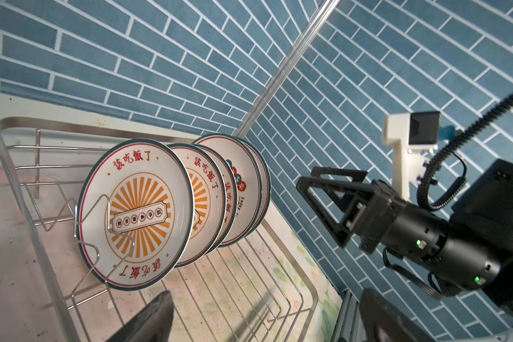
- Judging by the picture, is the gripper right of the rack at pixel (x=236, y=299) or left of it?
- right
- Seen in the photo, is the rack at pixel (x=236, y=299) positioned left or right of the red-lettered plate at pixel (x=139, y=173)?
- right
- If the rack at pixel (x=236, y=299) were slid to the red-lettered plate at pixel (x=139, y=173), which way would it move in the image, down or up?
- up
